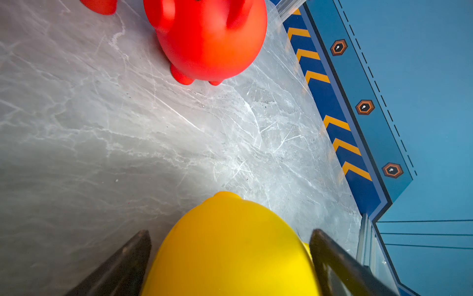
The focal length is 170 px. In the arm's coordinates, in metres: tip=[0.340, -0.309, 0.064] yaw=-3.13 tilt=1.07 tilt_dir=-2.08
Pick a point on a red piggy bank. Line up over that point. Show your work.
Red piggy bank: pixel (211, 33)
Going straight down, the gripper lands at: (231, 239)
Offset right in the picture ≈ -0.026 m
Offset up in the picture ≈ 0.130 m
Picture right, in the arm's axes = (cos(yaw), sin(yaw)) = (cos(-3.13), sin(-3.13)) = (-1.000, -0.012)
Picture up, in the arm's axes = (-sin(yaw), cos(yaw)) = (0.012, -1.000)
Move = offset right × picture right + offset up × picture up = -0.026 × (-1.000, -0.012) + 0.130 × (0.012, -1.000) = (0.028, -0.130) m
Target = tip + move = (0.340, -0.309) + (0.028, -0.130) = (0.368, -0.439) m
Length of the move = √(0.028² + (-0.130)²) = 0.133 m
Lined up to begin with (within 0.02 m)? 0.133 ≥ 0.02, so no
